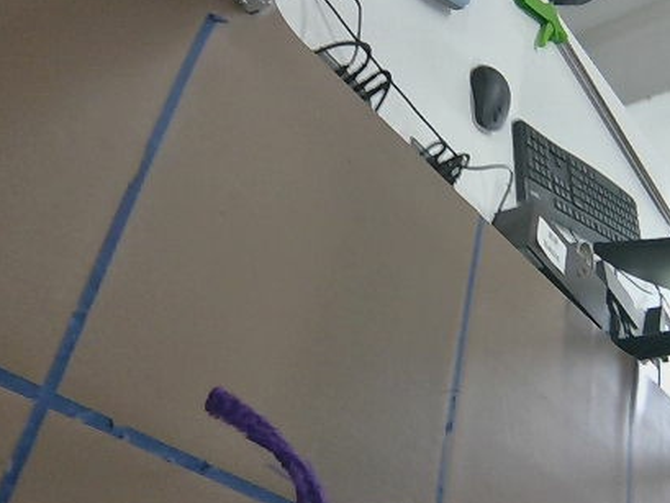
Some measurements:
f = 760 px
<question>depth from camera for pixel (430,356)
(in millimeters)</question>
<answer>730</answer>
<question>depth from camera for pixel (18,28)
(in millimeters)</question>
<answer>536</answer>
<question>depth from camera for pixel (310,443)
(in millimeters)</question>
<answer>607</answer>
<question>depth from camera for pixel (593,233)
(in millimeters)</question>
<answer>1213</answer>
